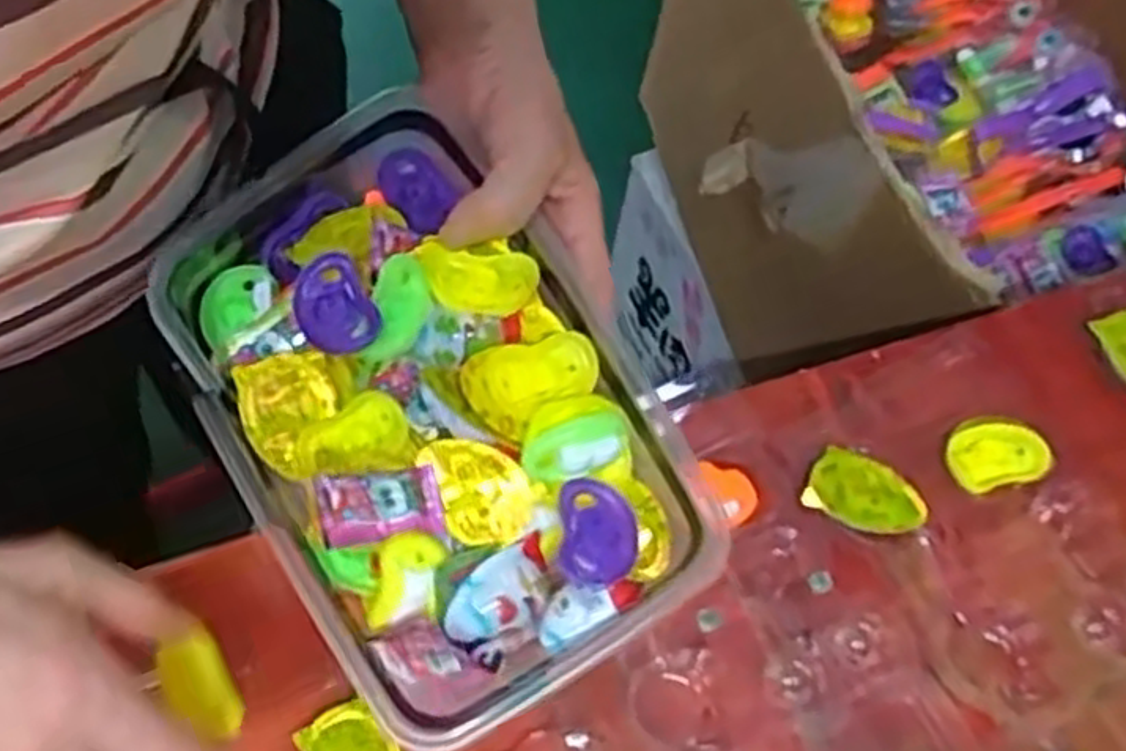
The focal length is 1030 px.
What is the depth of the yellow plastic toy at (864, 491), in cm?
48.8
